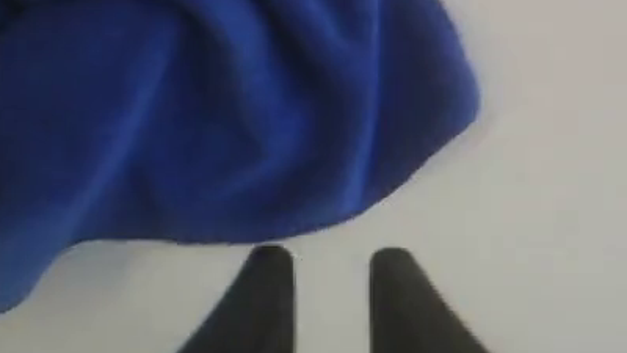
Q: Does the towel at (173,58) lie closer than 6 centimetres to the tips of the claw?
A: no
